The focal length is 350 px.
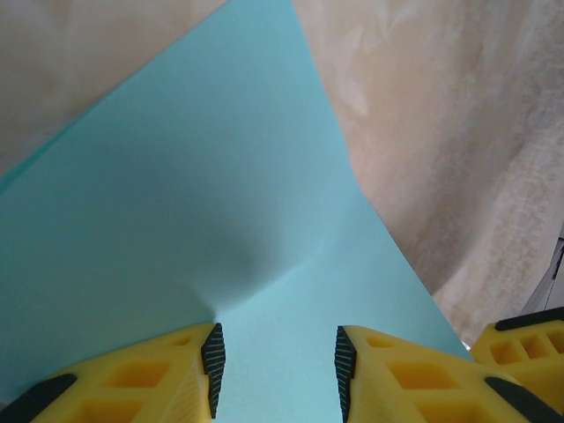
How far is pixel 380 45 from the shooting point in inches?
4.13

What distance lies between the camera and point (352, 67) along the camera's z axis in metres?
0.100

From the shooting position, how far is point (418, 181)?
148 millimetres

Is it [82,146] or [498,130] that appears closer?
[82,146]

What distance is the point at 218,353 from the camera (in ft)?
0.296

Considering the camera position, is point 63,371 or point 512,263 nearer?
point 63,371

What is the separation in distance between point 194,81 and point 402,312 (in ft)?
0.502

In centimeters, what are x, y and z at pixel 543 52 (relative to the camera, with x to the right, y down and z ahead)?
(16.3, -9.9, 20.9)

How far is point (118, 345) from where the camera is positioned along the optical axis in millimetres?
77

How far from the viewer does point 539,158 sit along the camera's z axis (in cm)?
28.1

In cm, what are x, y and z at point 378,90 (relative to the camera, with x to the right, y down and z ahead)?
(3.3, -4.0, 11.1)

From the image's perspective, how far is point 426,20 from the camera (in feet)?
0.384

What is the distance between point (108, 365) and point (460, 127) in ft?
0.547

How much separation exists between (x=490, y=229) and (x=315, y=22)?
22.3 cm

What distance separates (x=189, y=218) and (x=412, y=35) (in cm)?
9.6

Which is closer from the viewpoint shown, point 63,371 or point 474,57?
point 63,371

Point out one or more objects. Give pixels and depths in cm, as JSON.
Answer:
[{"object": "sheet", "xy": [220, 220], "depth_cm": 8.7}]

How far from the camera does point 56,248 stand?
64 millimetres
